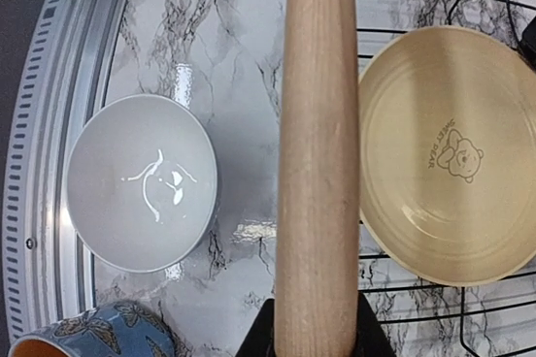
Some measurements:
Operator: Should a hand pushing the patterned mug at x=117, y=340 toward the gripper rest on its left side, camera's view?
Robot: yes
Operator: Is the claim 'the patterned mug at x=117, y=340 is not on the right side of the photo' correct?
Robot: yes
